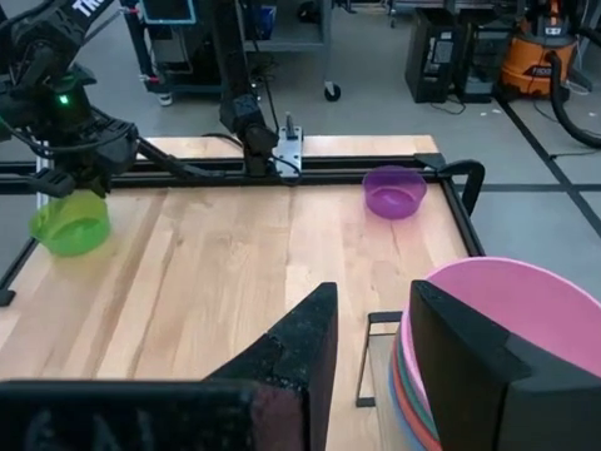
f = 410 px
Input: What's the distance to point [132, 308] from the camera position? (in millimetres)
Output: ~604 mm
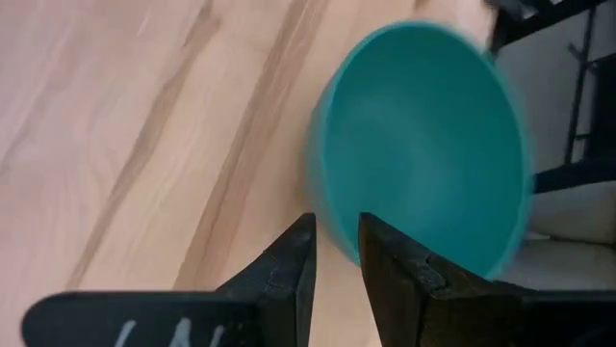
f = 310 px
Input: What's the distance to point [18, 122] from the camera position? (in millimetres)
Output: ~144 mm
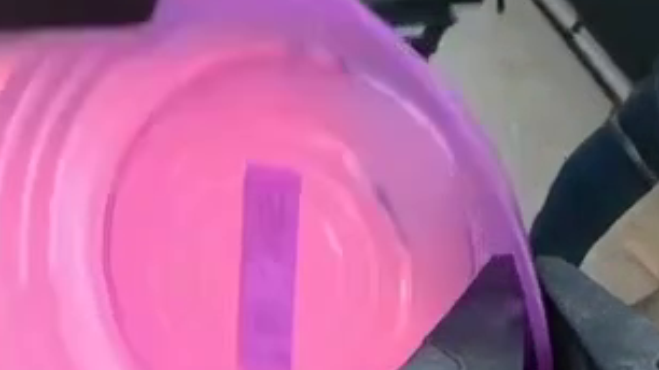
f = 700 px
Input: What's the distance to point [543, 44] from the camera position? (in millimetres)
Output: ~2414 mm
